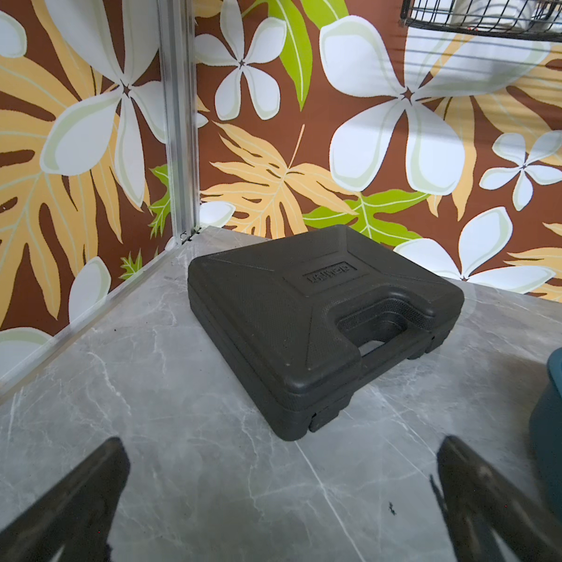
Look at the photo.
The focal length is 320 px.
The black tool case seen at (290, 301): still ahead of the fingertips after they advance 10 cm in the direction they face? Answer: yes
I need to line up with the black tool case seen at (290, 301). How far sideways? Answer: right: 0.9 cm
